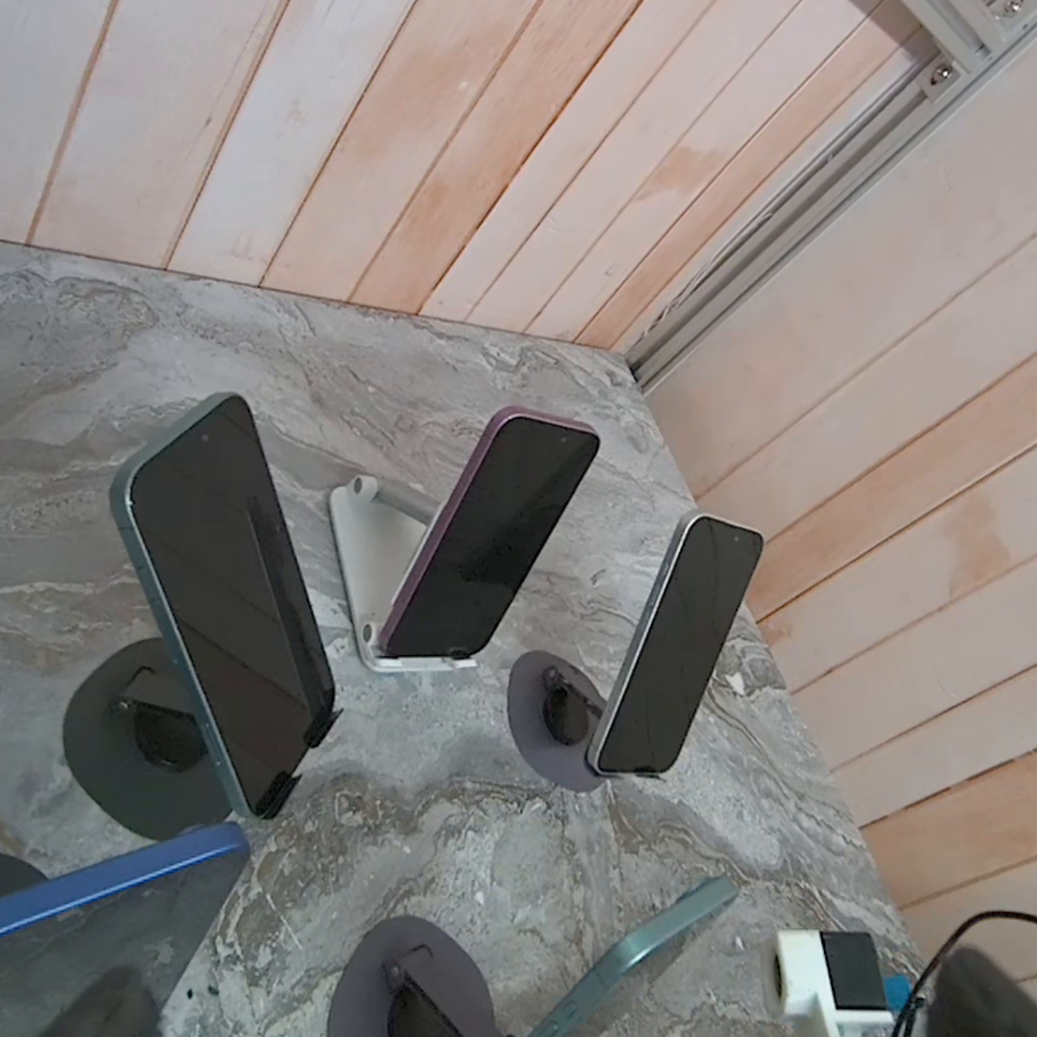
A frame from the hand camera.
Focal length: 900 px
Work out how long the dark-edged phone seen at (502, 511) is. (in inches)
6 in, roughly.

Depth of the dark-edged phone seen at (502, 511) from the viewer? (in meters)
Roughly 0.46 m.

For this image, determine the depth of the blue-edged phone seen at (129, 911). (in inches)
Looks like 8 in.

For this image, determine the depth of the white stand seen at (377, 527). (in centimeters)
Somewhere near 53 cm.

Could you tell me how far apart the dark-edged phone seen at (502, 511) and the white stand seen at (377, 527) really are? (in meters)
Estimated: 0.10 m.

